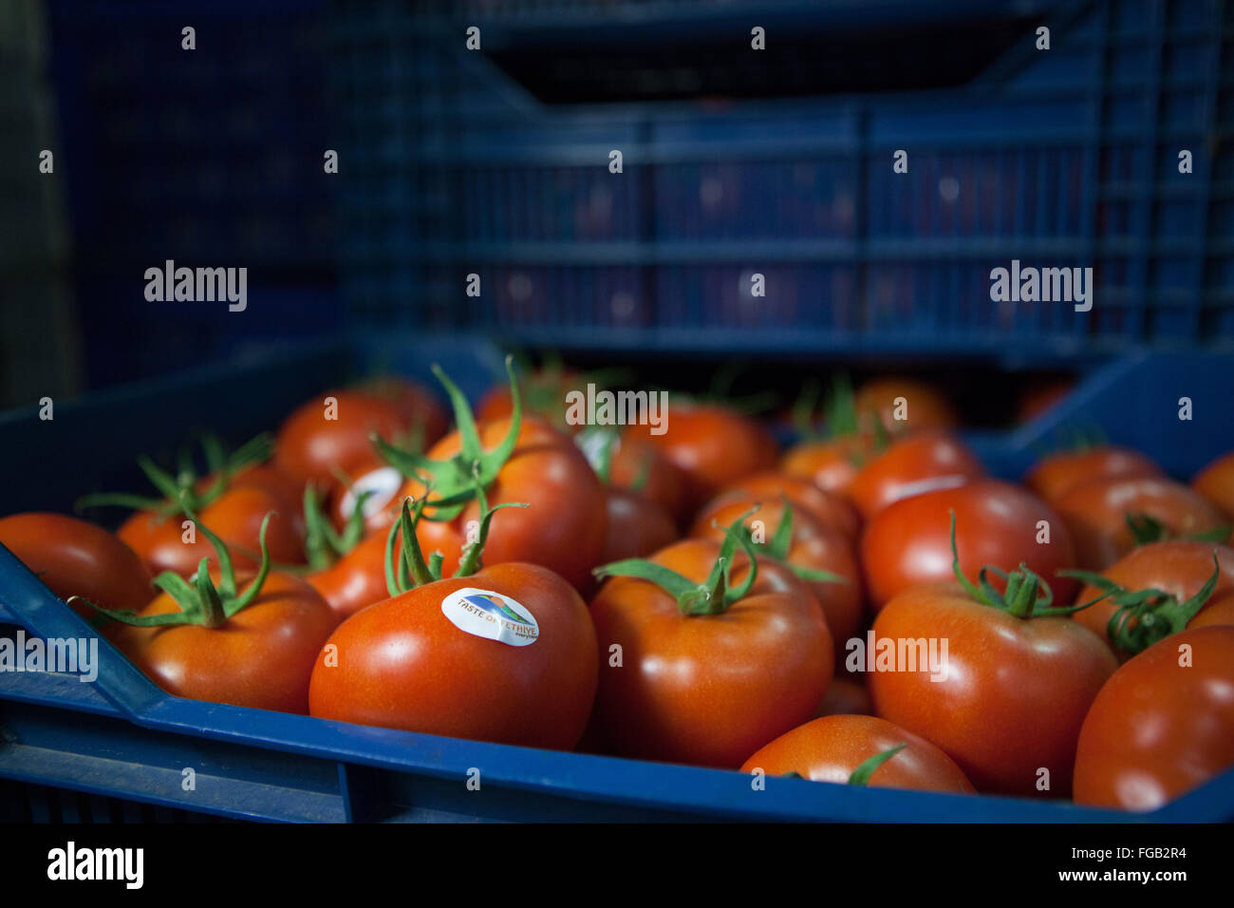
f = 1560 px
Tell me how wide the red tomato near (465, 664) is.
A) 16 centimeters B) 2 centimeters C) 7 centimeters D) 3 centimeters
C

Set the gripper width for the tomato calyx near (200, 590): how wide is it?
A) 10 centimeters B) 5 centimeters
B

